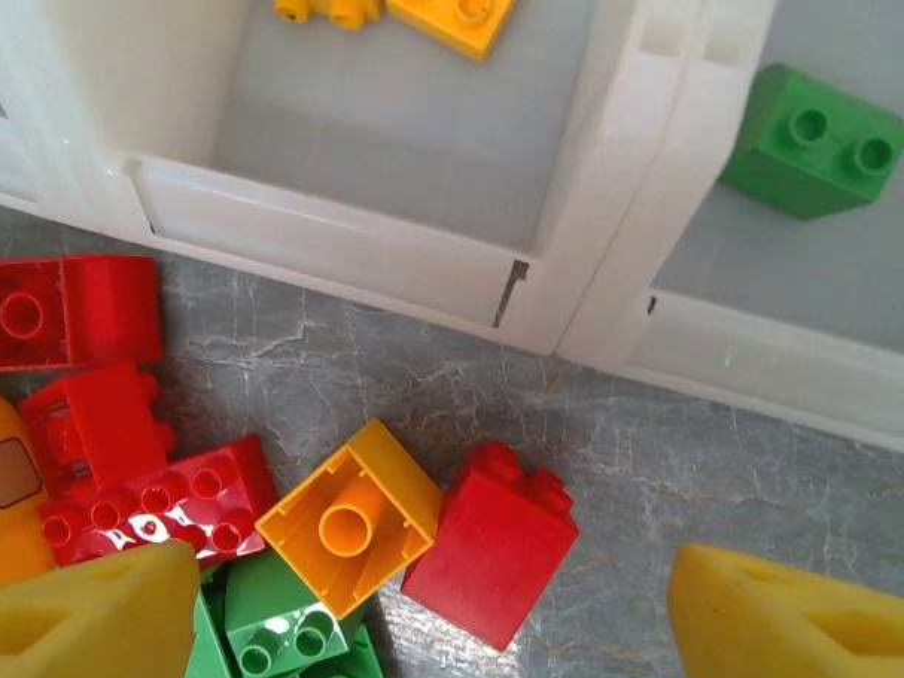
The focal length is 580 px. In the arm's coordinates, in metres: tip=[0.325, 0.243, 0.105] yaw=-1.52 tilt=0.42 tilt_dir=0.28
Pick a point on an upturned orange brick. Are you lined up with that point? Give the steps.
Upturned orange brick: pixel (350, 514)
Spot straight below the gripper: (458, 482)
Error right in the picture ~ -0.027 m
Error up in the picture ~ -0.009 m
Picture right, in the arm's axes = (cos(yaw), sin(yaw)) = (cos(-1.52), sin(-1.52)) = (0.051, -0.999)
Picture up, in the arm's axes = (-sin(yaw), cos(yaw)) = (0.999, 0.051)
Move = error right * picture right + error up * picture up = -0.027 * (0.051, -0.999) + (-0.009) * (0.999, 0.051) = (-0.010, 0.027) m
New position = tip + move = (0.325, 0.243) + (-0.010, 0.027) = (0.315, 0.270) m
Distance to move = sqrt((-0.010)**2 + 0.027**2) = 0.029 m
Lined up (within 0.02 m)? 0.029 >= 0.02, so no
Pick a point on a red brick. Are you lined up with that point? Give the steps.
Red brick: pixel (490, 544)
Spot straight below the gripper: (458, 482)
Error right in the picture ~ 0.008 m
Error up in the picture ~ -0.016 m
Picture right, in the arm's axes = (cos(yaw), sin(yaw)) = (cos(-1.52), sin(-1.52)) = (0.051, -0.999)
Picture up, in the arm's axes = (-sin(yaw), cos(yaw)) = (0.999, 0.051)
Move = error right * picture right + error up * picture up = 0.008 * (0.051, -0.999) + (-0.016) * (0.999, 0.051) = (-0.016, -0.009) m
New position = tip + move = (0.325, 0.243) + (-0.016, -0.009) = (0.309, 0.234) m
Distance to move = sqrt((-0.016)**2 + (-0.009)**2) = 0.018 m
Lined up (within 0.02 m)? 0.018 < 0.02, so yes
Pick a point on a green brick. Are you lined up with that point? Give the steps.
Green brick: pixel (815, 137)
Spot straight below the gripper: (458, 482)
Error right in the picture ~ 0.084 m
Error up in the picture ~ 0.083 m
Picture right, in the arm's axes = (cos(yaw), sin(yaw)) = (cos(-1.52), sin(-1.52)) = (0.051, -0.999)
Picture up, in the arm's axes = (-sin(yaw), cos(yaw)) = (0.999, 0.051)
Move = error right * picture right + error up * picture up = 0.084 * (0.051, -0.999) + 0.083 * (0.999, 0.051) = (0.087, -0.080) m
New position = tip + move = (0.325, 0.243) + (0.087, -0.080) = (0.412, 0.163) m
Distance to move = sqrt(0.087**2 + (-0.080)**2) = 0.118 m
Lined up (within 0.02 m)? 0.118 >= 0.02, so no
